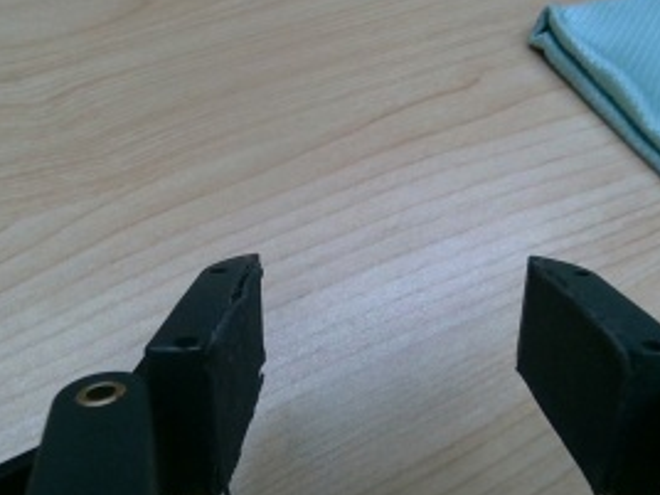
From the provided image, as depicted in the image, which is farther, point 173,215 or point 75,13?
point 75,13

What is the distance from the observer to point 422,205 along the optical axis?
156 millimetres

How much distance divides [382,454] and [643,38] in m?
0.19

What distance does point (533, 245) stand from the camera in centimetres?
14.9

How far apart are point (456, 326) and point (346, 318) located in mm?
28

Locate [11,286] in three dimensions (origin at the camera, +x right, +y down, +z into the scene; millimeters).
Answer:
(-81, 10, 137)

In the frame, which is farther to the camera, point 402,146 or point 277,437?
point 402,146

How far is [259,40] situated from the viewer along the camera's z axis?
0.658 ft

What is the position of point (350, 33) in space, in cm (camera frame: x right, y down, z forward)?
(0.8, -8.1, 20.5)

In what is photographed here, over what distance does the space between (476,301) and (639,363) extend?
0.236ft

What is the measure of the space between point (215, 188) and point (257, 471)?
3.20 inches

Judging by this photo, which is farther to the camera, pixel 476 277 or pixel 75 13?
pixel 75 13

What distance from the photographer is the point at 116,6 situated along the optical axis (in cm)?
21.0

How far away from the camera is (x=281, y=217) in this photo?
0.499ft

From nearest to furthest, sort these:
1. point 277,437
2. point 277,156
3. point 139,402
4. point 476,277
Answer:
point 139,402
point 277,437
point 476,277
point 277,156

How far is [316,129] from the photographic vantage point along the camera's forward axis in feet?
0.57

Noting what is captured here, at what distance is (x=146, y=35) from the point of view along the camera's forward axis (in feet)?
0.65

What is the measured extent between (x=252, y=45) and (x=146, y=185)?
7.4 cm

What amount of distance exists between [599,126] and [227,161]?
12.4cm

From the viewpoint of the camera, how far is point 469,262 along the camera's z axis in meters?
0.14

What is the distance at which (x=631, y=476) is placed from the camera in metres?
0.07

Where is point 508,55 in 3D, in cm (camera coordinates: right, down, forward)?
(6.7, -7.2, 20.1)

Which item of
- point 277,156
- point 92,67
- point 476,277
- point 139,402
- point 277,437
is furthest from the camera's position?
point 92,67
